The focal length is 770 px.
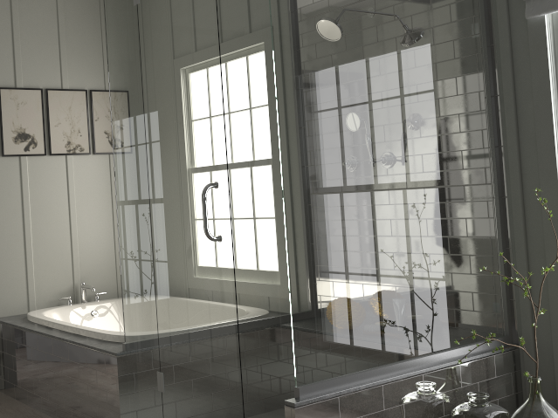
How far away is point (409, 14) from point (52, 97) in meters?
2.88

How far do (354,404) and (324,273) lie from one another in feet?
1.54

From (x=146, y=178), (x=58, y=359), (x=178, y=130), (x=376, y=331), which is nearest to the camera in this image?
(x=376, y=331)

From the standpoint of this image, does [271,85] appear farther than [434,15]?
No

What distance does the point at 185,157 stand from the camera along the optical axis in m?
3.12

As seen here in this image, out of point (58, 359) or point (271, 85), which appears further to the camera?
point (58, 359)

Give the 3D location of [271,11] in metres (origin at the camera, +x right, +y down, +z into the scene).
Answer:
(-0.03, -0.68, 2.66)

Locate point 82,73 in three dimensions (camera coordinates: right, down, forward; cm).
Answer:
(-138, -96, 530)

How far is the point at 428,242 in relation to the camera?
3.15m

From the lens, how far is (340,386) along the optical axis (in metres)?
2.80

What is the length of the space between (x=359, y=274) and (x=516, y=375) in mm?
975

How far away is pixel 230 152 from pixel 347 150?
0.43 m

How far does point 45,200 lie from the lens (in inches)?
201

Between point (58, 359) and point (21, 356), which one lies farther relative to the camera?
point (21, 356)

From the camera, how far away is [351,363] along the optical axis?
9.38 feet

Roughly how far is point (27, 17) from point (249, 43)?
9.42ft

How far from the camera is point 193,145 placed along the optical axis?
121 inches

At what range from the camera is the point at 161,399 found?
3.38 meters

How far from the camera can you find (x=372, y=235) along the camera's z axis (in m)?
2.95

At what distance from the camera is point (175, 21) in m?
3.12

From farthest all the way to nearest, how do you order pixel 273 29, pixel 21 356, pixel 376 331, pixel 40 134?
pixel 40 134 → pixel 21 356 → pixel 376 331 → pixel 273 29

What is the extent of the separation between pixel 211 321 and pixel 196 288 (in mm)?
153

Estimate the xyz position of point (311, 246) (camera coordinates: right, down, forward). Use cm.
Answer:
(11, 13, 275)
